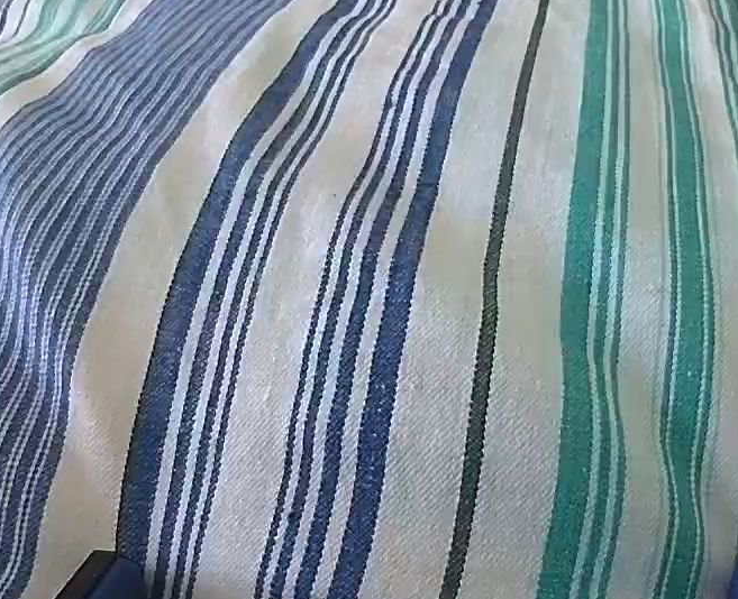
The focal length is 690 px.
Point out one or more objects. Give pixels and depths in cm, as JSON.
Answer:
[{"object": "striped bedspread", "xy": [389, 249], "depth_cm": 11.7}]

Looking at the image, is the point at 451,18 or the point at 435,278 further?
the point at 451,18

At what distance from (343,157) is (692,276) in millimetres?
70

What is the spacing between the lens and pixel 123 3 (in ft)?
0.683

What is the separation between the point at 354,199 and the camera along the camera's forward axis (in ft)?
0.415

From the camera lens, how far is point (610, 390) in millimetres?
94

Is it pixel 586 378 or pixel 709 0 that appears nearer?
pixel 586 378

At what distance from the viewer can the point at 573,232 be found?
11.6 centimetres

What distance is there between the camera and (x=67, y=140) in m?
0.153

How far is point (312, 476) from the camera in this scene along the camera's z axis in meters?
0.091

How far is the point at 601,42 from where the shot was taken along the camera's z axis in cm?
16.0

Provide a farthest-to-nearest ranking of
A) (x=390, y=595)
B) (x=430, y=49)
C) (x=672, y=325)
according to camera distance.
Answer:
(x=430, y=49)
(x=672, y=325)
(x=390, y=595)

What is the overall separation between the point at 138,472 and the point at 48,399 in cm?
2.4

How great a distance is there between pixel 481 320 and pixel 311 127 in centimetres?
6.2

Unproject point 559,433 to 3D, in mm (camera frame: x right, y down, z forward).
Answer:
(26, 18, 91)

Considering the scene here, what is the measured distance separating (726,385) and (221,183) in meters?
0.099

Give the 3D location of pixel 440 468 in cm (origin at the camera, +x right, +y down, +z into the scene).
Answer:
(0.9, 2.2, 9.0)

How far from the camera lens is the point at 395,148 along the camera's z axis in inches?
5.32
